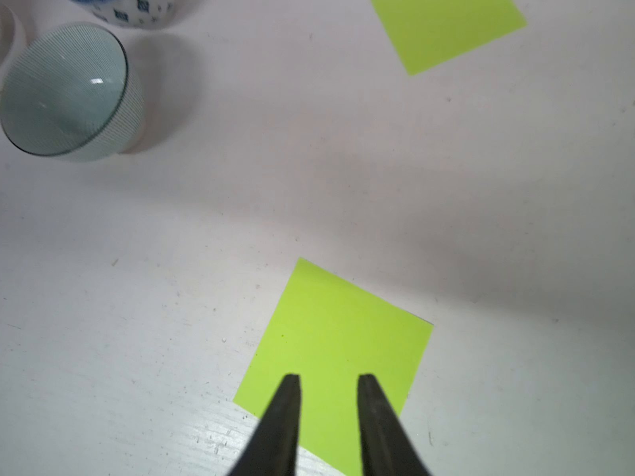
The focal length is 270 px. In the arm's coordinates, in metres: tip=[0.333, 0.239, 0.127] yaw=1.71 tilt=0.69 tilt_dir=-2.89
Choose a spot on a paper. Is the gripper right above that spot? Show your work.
Paper: at (337, 342)
Where the gripper would land: (342, 340)
Gap right in the image ≈ -0.004 m
Gap up in the image ≈ -0.002 m
Image right, in the arm's axes = (cos(yaw), sin(yaw)) = (cos(1.71), sin(1.71)) = (-0.139, 0.990)
Image up, in the arm's axes = (-sin(yaw), cos(yaw)) = (-0.990, -0.139)
Move = gap right × image right + gap up × image up = -0.004 × (-0.139, 0.990) + (-0.002) × (-0.990, -0.139) = (0.003, -0.004) m
Goal = tip + move = (0.333, 0.239) + (0.003, -0.004) = (0.336, 0.235) m
Distance to move = √(0.003² + (-0.004)²) = 0.005 m
Lined up (within 0.02 m)? 0.005 < 0.02, so yes
